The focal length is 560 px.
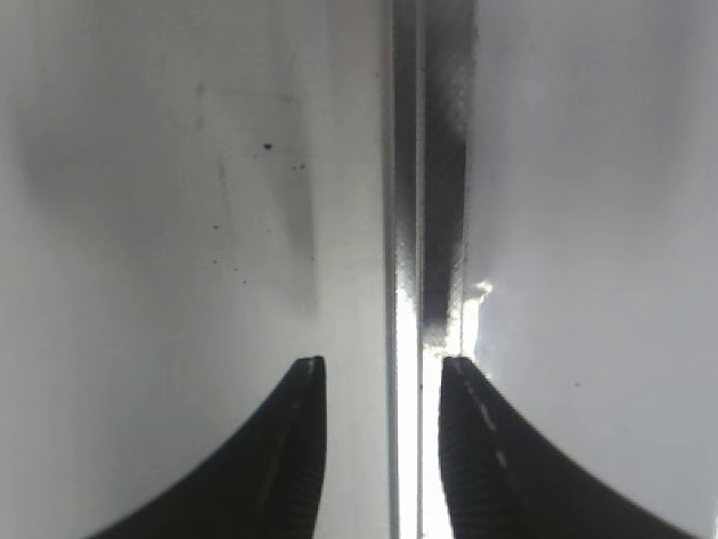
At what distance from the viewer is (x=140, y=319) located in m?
0.152

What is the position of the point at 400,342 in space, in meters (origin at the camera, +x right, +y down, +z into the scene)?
(0.011, 0.019, 0.150)

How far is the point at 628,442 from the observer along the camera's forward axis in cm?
15.7

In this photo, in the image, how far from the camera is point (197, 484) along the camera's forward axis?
0.075 meters

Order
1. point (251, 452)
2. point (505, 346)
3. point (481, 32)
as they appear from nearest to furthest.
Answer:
point (251, 452) < point (481, 32) < point (505, 346)

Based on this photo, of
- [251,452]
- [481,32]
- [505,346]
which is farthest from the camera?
[505,346]

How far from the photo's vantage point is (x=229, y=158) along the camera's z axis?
13.3 cm

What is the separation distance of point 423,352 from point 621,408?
5.6cm

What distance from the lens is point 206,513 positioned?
6.8 cm

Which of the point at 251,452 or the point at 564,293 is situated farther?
the point at 564,293

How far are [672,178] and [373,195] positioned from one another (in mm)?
68

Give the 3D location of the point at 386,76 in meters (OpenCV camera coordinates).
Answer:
(0.006, -0.043, 0.123)

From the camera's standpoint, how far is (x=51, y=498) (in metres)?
0.179

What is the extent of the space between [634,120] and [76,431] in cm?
17.0

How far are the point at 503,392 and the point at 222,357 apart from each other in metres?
0.077

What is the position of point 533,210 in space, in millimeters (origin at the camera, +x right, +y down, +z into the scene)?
(41, -14, 132)

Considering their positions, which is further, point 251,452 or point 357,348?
point 357,348

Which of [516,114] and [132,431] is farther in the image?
[132,431]

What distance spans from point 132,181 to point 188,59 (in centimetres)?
3.3

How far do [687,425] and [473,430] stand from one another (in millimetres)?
98

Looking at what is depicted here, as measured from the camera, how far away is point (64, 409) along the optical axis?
165 mm

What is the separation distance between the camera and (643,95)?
0.121 metres

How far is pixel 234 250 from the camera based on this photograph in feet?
0.468
